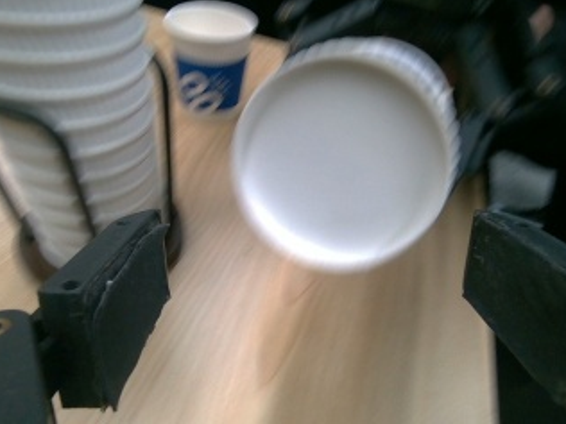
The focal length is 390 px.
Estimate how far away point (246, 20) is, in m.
0.37
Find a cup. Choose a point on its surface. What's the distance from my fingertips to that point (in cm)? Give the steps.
Where the fingertips would meet: pixel (307, 235), depth ≈ 11.4 cm
Cup: pixel (208, 25), depth ≈ 37.6 cm
Ahead = object depth − fingertip depth = 37.6 − 11.4 = 26.2 cm
Right of the fingertips ≈ -7.4 cm
Down from the fingertips ≈ -18.6 cm
Straight-line distance = √(ahead² + right² + down²) = √(26.2² + (-7.4)² + (-18.6)²) = 33.0 cm
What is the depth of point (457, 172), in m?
0.15
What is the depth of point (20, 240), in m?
0.25
